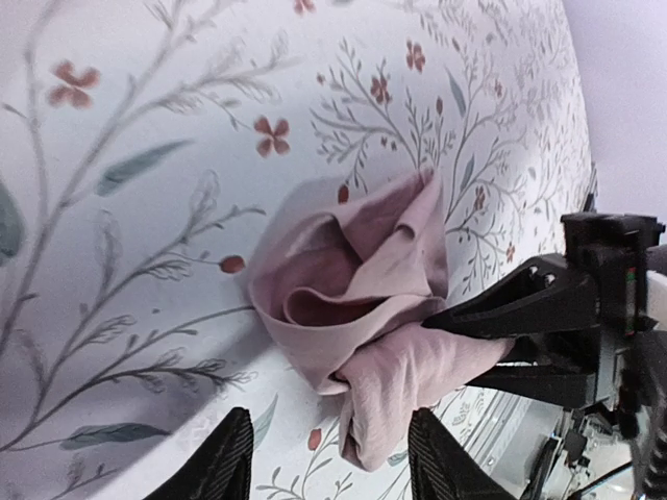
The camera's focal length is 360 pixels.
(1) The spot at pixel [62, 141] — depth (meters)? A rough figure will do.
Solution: The depth is 0.07 meters.
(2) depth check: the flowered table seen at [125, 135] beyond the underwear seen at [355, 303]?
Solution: no
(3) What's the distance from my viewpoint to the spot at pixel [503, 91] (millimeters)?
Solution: Around 225 millimeters.
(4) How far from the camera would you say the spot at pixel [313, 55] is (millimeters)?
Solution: Somewhere near 115 millimeters.
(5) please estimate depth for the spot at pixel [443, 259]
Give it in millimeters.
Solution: About 172 millimeters.
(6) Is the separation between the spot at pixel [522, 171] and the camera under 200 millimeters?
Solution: no
